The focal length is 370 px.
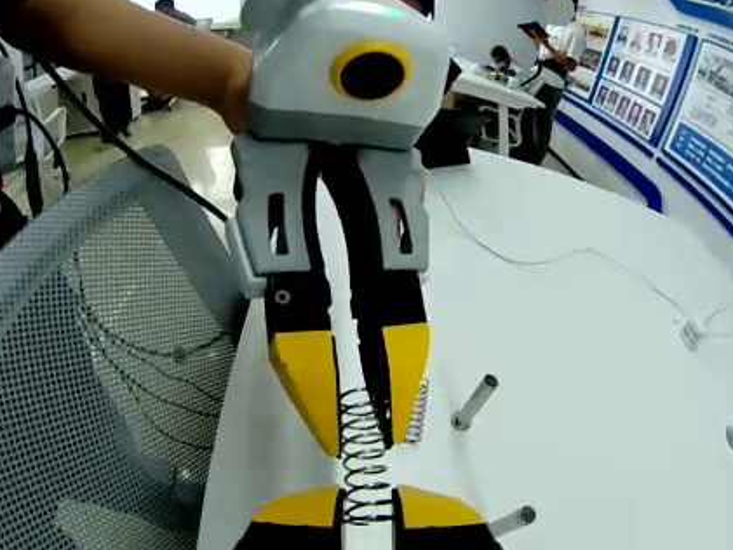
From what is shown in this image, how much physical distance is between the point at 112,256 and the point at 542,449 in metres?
0.35

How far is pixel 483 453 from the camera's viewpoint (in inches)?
9.51

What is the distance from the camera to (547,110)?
212.9 cm

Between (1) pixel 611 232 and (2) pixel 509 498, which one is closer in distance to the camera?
(2) pixel 509 498

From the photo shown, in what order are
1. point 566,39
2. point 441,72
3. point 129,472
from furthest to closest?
point 566,39 → point 129,472 → point 441,72

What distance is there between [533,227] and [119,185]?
0.54 meters

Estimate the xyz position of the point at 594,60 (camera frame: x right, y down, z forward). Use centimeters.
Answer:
(230.8, -231.0, 277.2)

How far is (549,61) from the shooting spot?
6.653 feet

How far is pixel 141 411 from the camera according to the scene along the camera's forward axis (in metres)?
0.22

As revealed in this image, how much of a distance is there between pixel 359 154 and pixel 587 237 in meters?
0.55

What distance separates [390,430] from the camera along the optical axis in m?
0.13

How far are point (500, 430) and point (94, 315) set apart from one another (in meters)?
0.31

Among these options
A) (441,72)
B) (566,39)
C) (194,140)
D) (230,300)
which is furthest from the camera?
(194,140)

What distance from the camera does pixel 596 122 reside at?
288.4cm

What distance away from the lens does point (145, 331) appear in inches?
9.15

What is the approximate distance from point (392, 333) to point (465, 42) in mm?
4683

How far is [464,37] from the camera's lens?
362.2cm

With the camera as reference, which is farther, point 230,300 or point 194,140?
point 194,140

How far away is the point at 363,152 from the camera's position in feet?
0.51

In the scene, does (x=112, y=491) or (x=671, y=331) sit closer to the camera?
(x=112, y=491)

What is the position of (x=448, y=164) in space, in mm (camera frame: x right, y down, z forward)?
(151, -209, 653)

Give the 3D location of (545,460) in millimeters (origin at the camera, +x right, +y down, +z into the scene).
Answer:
(144, 144, 240)

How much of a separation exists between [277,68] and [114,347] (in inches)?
8.12
